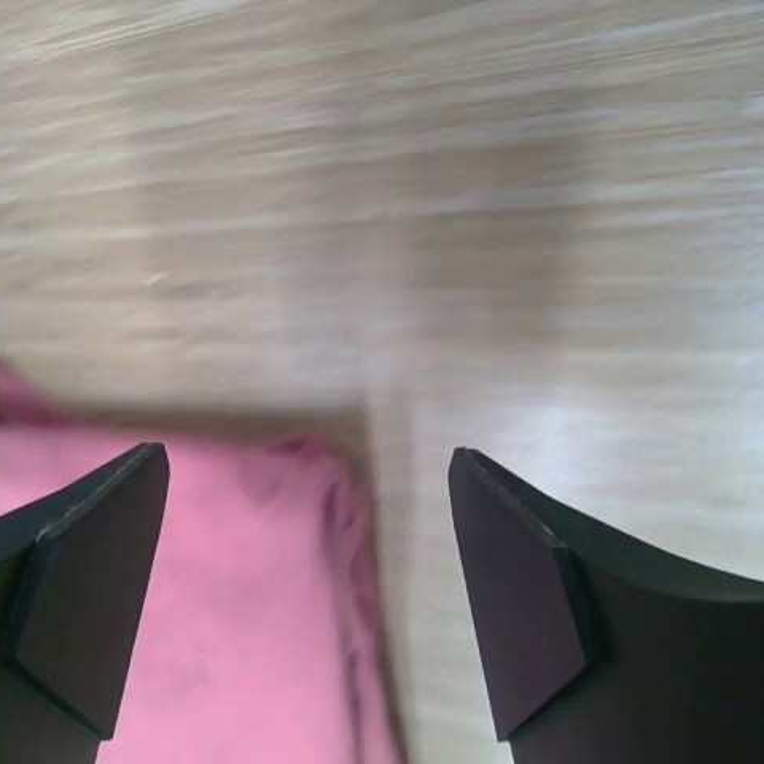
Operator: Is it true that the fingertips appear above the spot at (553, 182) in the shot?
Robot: No.
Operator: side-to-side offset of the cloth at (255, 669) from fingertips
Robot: Roughly 2.2 cm to the left for the cloth at (255, 669).
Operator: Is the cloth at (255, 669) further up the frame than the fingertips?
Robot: No.
